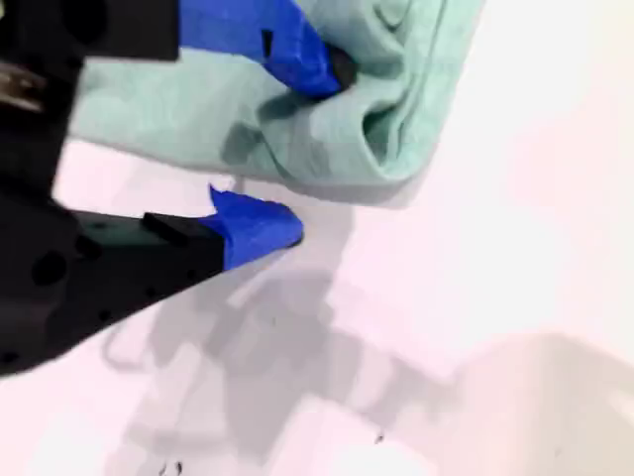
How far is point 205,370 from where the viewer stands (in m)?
0.14

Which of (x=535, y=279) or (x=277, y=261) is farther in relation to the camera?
(x=277, y=261)

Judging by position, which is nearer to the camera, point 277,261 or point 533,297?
point 533,297

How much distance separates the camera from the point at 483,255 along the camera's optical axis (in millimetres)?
92

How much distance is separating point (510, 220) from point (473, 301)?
21 millimetres

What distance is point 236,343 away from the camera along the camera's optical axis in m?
0.13

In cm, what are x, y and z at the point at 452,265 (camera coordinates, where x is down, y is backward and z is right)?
(0.5, -9.5, 3.2)

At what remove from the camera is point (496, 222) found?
91mm

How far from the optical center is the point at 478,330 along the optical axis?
9.1 centimetres

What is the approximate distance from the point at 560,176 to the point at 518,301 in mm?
29

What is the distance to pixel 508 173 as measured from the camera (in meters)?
0.09

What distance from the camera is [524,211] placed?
0.09 metres

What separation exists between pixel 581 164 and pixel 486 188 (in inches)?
0.77

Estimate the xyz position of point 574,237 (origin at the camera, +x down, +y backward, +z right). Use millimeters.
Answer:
(-1, -83, 54)

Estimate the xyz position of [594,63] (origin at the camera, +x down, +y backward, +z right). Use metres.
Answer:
(-0.039, -0.084, 0.060)

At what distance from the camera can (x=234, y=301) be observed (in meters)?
0.13

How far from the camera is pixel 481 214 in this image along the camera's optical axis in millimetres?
93

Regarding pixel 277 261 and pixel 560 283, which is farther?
pixel 277 261

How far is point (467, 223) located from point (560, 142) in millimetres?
26
